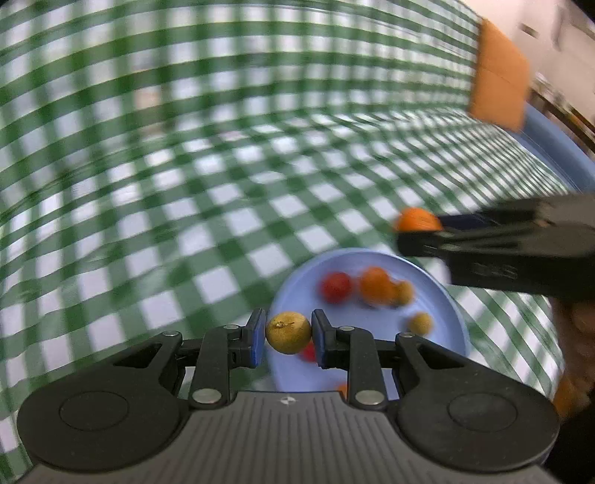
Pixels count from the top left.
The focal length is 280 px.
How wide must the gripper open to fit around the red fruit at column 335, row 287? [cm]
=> 3.5 cm.
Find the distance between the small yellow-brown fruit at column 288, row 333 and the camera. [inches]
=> 5.3 in.
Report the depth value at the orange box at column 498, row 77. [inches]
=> 26.8 in.
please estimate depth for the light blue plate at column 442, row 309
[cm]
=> 26.3 cm.
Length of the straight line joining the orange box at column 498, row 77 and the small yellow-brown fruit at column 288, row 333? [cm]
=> 119.7 cm.
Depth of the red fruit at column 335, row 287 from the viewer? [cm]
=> 25.8 cm.
